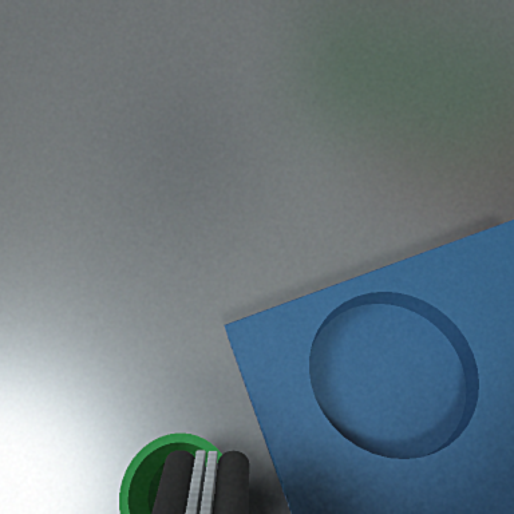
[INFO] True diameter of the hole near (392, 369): 5.1 cm
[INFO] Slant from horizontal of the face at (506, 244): 0 deg
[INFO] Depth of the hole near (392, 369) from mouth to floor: 1.1 cm
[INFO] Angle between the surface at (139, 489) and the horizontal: 85 deg
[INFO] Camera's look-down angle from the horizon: 64 deg
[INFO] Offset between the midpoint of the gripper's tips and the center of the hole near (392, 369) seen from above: 6.0 cm
